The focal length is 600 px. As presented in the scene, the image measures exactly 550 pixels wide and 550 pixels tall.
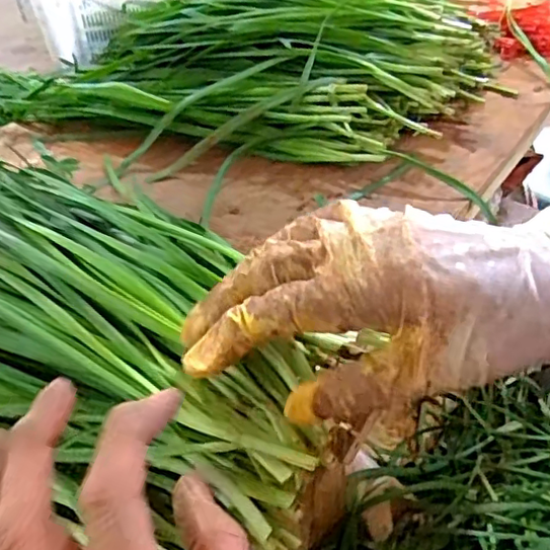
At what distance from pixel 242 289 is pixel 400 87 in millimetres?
347

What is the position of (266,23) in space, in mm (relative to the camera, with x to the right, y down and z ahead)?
(-8, -234, 546)

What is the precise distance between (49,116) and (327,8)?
0.302 m

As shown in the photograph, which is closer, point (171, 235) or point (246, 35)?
point (171, 235)

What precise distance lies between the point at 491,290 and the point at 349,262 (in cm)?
5.0

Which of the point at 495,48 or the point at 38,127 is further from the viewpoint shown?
the point at 495,48

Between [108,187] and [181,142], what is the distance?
3.24 inches

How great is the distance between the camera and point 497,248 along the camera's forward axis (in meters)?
0.217

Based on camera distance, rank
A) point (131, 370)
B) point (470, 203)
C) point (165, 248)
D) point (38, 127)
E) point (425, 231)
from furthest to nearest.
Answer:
1. point (38, 127)
2. point (470, 203)
3. point (165, 248)
4. point (131, 370)
5. point (425, 231)

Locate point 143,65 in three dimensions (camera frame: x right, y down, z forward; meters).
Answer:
(-0.138, -0.220, 0.622)

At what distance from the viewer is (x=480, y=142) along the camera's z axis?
552 mm

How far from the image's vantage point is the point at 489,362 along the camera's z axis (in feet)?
0.700

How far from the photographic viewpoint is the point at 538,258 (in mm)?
214

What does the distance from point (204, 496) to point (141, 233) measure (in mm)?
151

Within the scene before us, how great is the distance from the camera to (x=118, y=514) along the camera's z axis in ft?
0.595

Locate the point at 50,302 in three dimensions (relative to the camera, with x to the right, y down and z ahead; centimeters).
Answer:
(-10.5, 1.2, 29.1)

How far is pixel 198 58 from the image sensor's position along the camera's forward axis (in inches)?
23.18

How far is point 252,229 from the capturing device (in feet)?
1.566

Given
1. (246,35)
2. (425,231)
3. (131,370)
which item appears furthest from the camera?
(246,35)

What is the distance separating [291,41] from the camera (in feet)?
1.744

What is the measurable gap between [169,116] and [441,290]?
409 mm

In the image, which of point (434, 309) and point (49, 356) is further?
point (49, 356)

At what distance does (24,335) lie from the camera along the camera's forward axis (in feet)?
0.940
